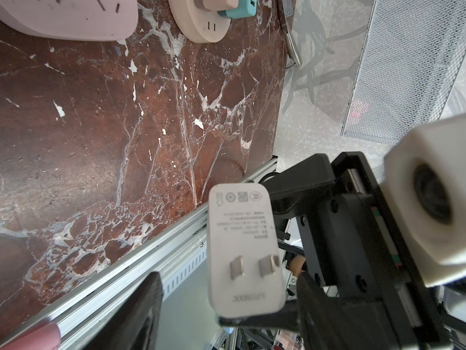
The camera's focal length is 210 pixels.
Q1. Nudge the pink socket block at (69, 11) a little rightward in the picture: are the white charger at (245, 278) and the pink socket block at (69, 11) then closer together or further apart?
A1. Closer together

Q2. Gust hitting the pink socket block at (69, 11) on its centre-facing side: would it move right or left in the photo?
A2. Left

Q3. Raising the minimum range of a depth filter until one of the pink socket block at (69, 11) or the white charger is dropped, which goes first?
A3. The white charger

